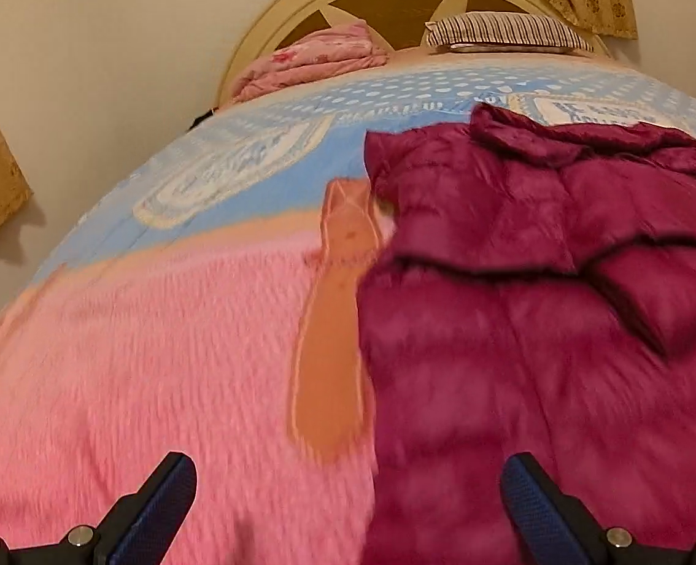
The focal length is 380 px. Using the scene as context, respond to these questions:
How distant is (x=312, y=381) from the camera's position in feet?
0.607

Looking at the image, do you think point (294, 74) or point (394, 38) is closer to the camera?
point (294, 74)

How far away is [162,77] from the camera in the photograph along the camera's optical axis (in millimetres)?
1718

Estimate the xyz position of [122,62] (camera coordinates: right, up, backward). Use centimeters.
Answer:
(-126.6, 134.4, -162.5)

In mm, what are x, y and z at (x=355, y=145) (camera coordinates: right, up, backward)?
(9, 172, -449)

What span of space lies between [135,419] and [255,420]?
0.277 ft

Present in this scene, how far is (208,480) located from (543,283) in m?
0.187

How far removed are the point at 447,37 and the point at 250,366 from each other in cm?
146.6

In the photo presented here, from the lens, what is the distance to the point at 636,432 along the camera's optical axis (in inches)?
3.67

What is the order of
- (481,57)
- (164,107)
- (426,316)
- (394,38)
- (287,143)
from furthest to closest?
(164,107), (394,38), (481,57), (287,143), (426,316)

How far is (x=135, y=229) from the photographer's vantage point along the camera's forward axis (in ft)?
1.505

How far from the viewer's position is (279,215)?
0.346 metres

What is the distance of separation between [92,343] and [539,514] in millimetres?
333

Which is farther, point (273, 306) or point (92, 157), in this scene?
point (92, 157)

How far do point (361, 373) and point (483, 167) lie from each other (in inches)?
6.87

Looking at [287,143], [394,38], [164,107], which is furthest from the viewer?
[164,107]

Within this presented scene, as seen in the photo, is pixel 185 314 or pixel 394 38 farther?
pixel 394 38

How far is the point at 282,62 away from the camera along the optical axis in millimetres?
1220

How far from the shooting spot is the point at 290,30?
4.931ft

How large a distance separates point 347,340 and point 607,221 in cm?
16.7

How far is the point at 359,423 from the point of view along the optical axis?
160 millimetres

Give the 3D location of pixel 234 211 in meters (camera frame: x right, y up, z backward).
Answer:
(-0.120, 0.078, -0.388)

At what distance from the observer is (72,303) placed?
1.124ft
